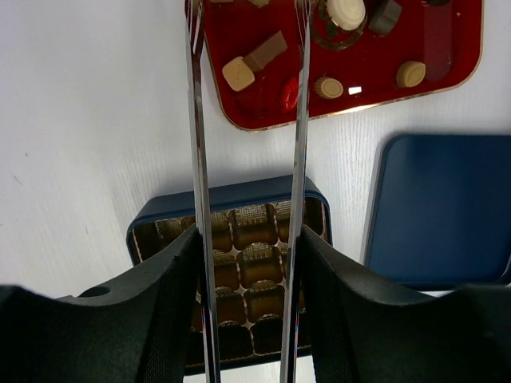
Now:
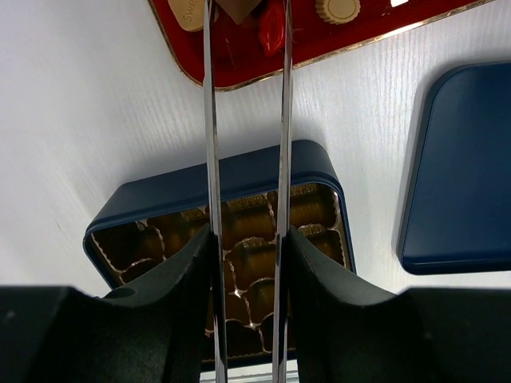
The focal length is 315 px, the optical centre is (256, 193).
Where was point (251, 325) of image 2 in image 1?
[247, 324]
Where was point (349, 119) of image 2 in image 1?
[331, 162]
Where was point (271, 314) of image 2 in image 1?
[268, 315]
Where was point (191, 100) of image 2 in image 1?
[222, 138]
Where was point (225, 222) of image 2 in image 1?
[235, 233]
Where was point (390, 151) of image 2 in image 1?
[358, 188]
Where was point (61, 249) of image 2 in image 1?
[82, 253]
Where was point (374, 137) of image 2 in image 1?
[348, 177]
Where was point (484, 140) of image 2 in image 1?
[421, 186]
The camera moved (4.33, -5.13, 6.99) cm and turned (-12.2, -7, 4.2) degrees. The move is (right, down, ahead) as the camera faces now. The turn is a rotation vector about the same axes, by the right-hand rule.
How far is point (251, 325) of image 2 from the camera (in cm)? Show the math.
Match in image 1: (247, 324)
Lens distortion: small
Corrected for the turn = (247, 324) rotated by (12.2, 7, -4.2) degrees = (292, 250)
Shift in y = 250 − 325 = -75 px
Pixels from centre = 250 − 193 = 57 px
Depth = (focal length × move down − pixels from centre × move ahead) ÷ shift = (315 × (-5.13) − 57 × 6.99) ÷ (-75) = (-1615.95 − 398.43) ÷ (-75) = -2014.38 ÷ (-75) = 26.9 cm
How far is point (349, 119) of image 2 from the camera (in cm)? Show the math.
Match in image 1: (331, 162)
Lens distortion: small
Corrected for the turn = (331, 162) rotated by (12.2, 7, -4.2) degrees = (373, 82)
Shift in y = 82 − 119 = -37 px
Pixels from centre = 82 − 193 = -111 px
Depth = (focal length × move down − pixels from centre × move ahead) ÷ shift = (315 × (-5.13) − (-111) × 6.99) ÷ (-37) = (-1615.95 − (-775.89)) ÷ (-37) = -840.06 ÷ (-37) = 22.7 cm
